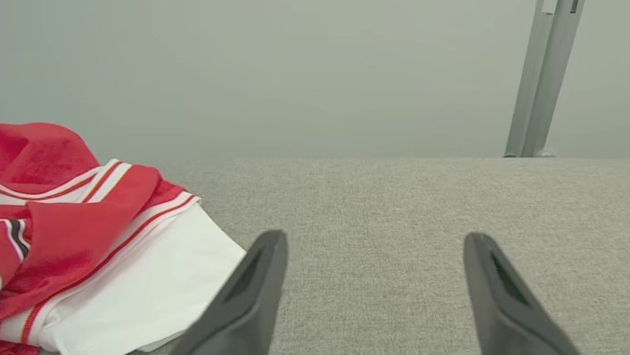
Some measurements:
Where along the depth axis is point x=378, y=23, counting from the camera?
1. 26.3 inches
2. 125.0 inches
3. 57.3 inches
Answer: 1
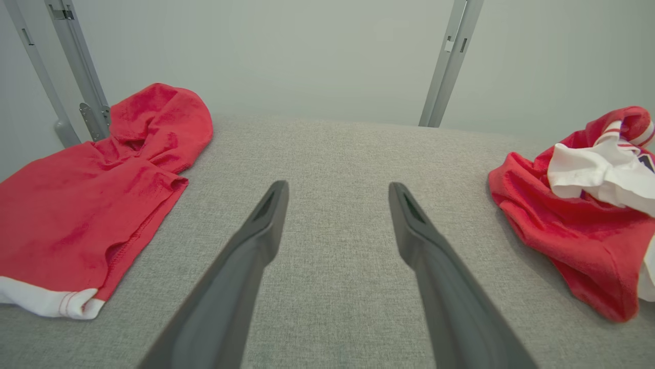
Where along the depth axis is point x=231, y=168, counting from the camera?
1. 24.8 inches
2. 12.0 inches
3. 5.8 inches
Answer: 2
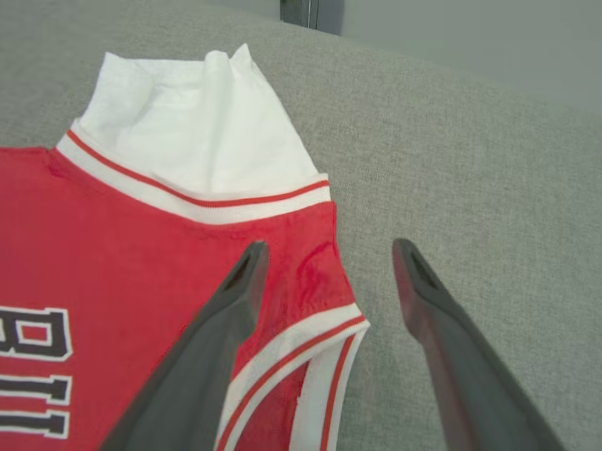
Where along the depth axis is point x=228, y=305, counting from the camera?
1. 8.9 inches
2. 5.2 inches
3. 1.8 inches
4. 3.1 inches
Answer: 4
